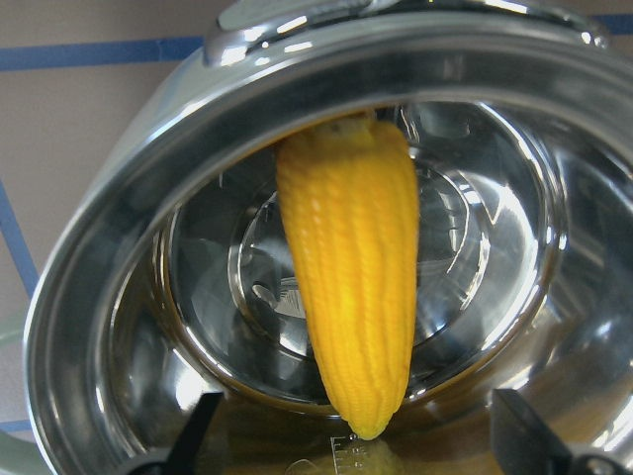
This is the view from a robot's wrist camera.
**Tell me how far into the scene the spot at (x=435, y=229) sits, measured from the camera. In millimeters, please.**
239 mm.

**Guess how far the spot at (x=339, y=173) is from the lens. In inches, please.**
5.9 in.

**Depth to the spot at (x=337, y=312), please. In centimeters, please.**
17.5 cm.

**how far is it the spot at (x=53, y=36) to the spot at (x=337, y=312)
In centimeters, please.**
17.8 cm.

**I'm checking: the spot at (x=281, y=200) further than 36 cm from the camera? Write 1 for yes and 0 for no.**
0

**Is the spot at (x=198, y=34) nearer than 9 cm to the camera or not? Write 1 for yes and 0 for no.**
0

